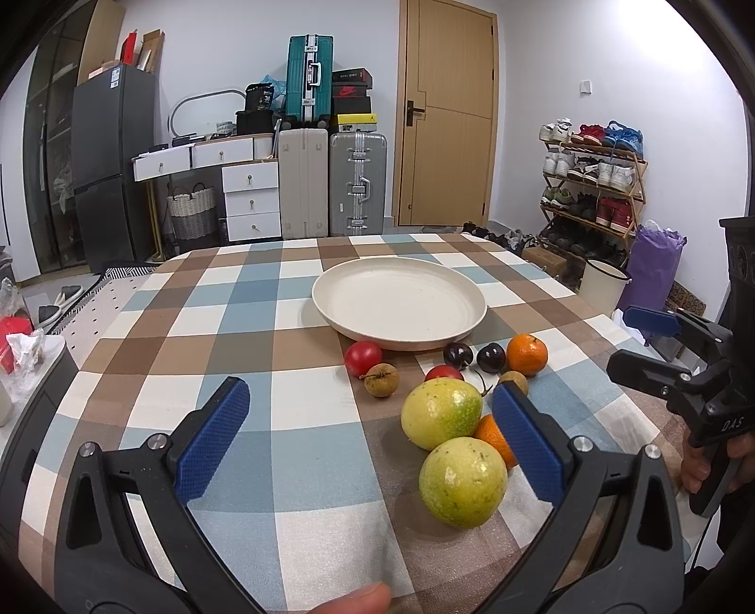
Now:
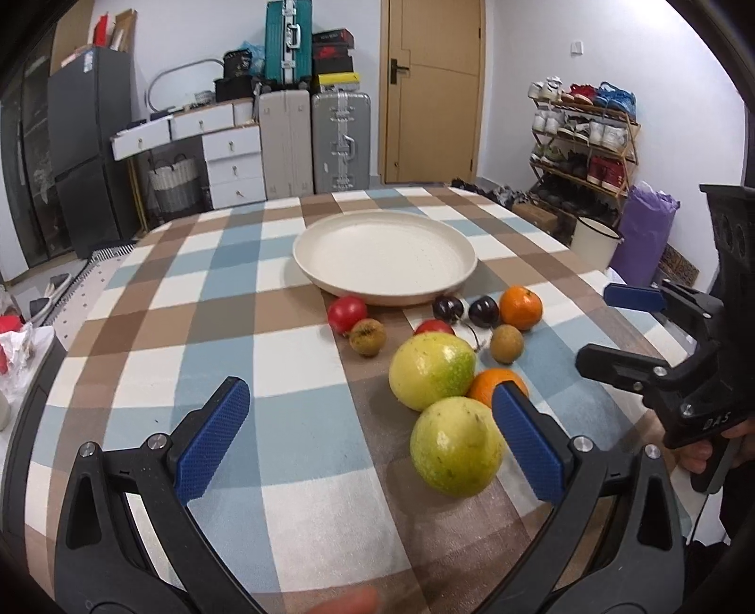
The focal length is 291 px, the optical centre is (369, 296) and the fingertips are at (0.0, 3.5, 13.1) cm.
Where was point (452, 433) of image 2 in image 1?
[459, 468]
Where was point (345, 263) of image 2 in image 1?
[361, 308]
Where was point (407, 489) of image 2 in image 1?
[414, 520]
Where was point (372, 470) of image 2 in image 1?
[381, 502]
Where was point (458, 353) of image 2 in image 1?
[466, 398]
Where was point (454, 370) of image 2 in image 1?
[462, 414]
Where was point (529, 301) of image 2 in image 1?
[535, 348]
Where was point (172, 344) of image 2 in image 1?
[190, 372]
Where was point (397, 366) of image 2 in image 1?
[409, 408]
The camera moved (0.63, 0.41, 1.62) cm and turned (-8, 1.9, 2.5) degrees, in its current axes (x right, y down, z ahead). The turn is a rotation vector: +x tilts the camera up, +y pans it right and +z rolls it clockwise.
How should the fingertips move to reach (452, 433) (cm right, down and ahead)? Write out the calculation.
Match in image 1: (459, 468)
Lens distortion: too large to triangulate
Depth ≈ 12.1 cm
Right of the camera ≈ 3.9 cm
Down from the camera ≈ 6.4 cm
From the fingertips = (right, down, depth) − fingertips = (3.9, 6.4, 12.1) − (0.0, 3.5, 13.1) = (3.9, 2.9, -1.0) cm
If I closed now, would that point be between the fingertips? no
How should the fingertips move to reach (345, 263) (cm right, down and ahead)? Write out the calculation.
Match in image 1: (361, 308)
Lens distortion: small
Corrected for the turn = (361, 308) rotated by (8, -1.9, -2.5) degrees = (351, 268)
Parallax in x = 351 − 345 = 6 px, too small to triangulate
Depth ≈ 35.7 cm
Right of the camera = (x − centre x) × depth / focal length = (345 − 369) × 35.7 / 291 = -2.9 cm
Down from the camera = (y − centre y) × depth / focal length = (263 − 296) × 35.7 / 291 = -4.0 cm
From the fingertips = (right, down, depth) − fingertips = (-2.9, -4.0, 35.7) − (0.0, 3.5, 13.1) = (-2.9, -7.5, 22.6) cm
If I closed now, would that point be between the fingertips? no
